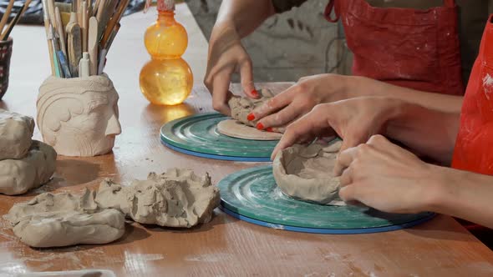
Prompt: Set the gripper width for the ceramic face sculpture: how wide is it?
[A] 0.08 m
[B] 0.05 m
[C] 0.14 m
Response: C

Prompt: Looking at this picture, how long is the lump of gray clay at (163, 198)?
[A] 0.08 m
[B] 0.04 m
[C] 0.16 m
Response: C

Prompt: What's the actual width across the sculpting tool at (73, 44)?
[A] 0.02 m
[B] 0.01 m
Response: A

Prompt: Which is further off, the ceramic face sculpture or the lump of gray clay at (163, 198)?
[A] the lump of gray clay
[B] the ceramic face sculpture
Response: B

